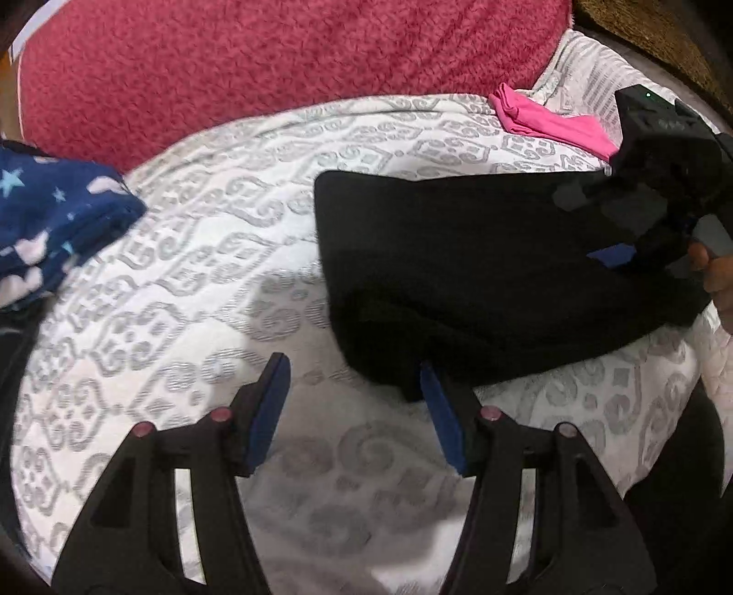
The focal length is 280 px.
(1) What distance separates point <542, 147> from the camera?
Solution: around 323mm
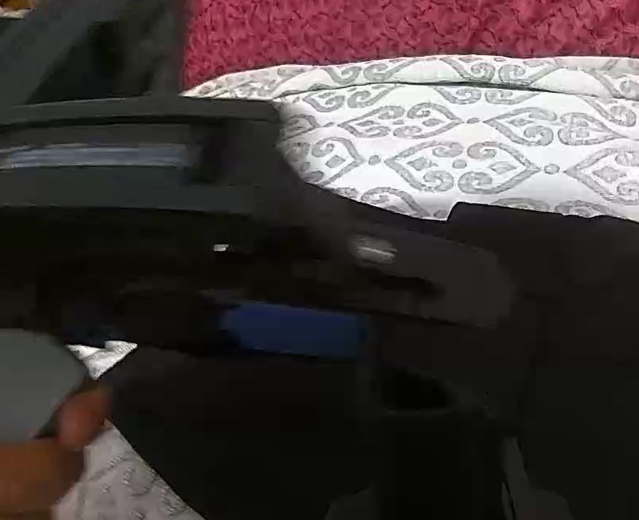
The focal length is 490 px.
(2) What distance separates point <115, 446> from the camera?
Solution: around 230mm
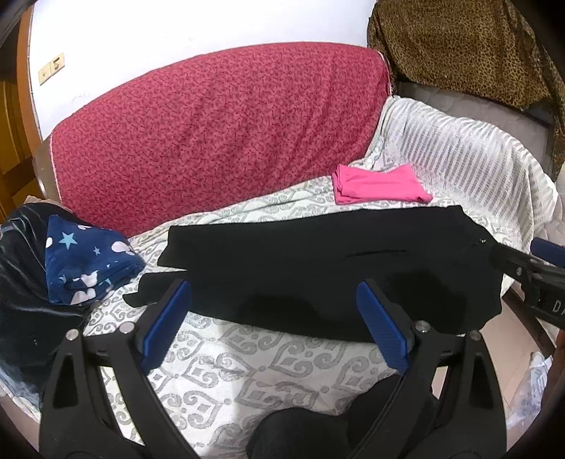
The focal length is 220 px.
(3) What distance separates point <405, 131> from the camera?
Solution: around 596mm
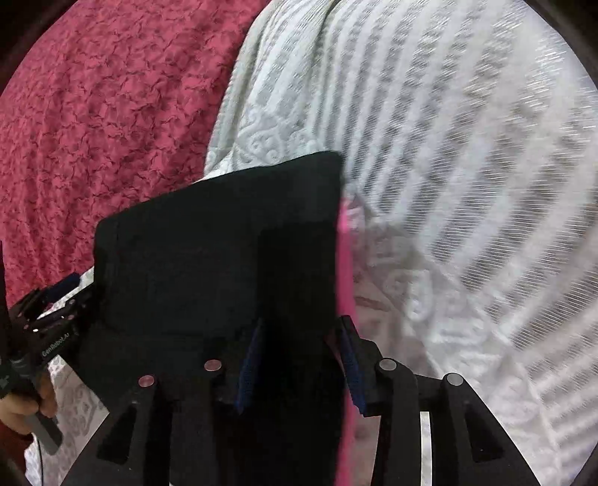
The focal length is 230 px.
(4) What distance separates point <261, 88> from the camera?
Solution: around 155mm
